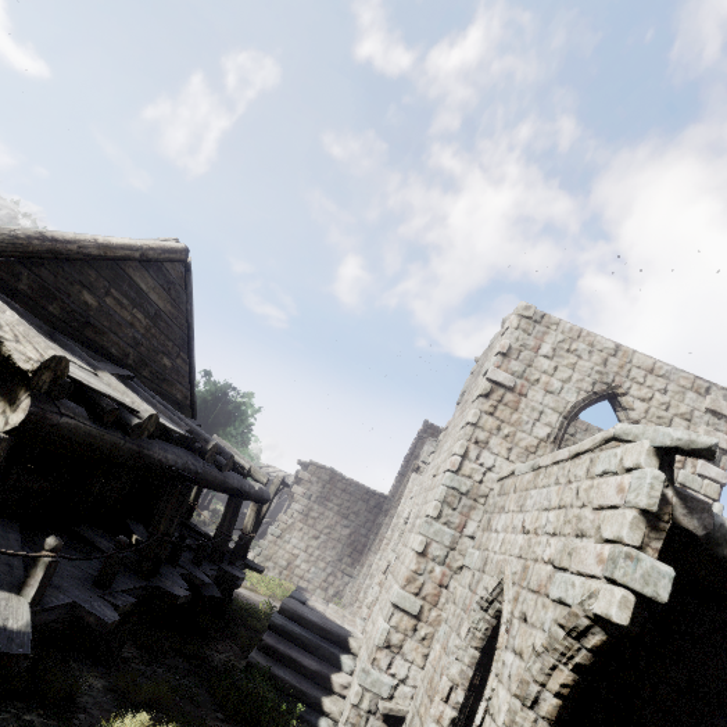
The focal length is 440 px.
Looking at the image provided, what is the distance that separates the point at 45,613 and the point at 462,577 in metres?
7.70

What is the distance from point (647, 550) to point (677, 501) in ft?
2.22

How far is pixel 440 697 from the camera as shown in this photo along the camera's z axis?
7.42 meters

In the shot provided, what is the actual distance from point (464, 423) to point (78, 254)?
8.97m

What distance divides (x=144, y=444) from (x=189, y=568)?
4.78 metres

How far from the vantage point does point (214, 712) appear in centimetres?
713

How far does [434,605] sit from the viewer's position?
9572 millimetres

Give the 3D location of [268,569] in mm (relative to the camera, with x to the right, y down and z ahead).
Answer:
(-5034, 10977, 22796)

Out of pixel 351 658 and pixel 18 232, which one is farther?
pixel 351 658

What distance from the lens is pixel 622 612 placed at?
4259 millimetres

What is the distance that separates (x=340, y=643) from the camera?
11086 mm

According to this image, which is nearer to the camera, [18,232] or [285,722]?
[18,232]

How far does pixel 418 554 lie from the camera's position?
9932 millimetres

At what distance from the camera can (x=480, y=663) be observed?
24.7 feet

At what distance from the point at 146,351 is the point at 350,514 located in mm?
16913

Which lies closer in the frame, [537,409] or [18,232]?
[18,232]

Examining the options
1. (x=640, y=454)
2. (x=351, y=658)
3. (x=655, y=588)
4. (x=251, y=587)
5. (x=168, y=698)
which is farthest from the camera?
(x=251, y=587)

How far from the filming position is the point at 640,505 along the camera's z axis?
4.71 meters

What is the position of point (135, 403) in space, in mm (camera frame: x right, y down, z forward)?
(-3413, 612, 6518)

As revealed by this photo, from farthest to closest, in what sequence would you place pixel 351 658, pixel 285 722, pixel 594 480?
pixel 351 658 → pixel 285 722 → pixel 594 480

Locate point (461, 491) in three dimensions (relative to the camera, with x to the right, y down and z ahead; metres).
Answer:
(2.31, 3.07, 10.42)

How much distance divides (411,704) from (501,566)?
396 centimetres

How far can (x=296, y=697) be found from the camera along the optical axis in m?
9.30
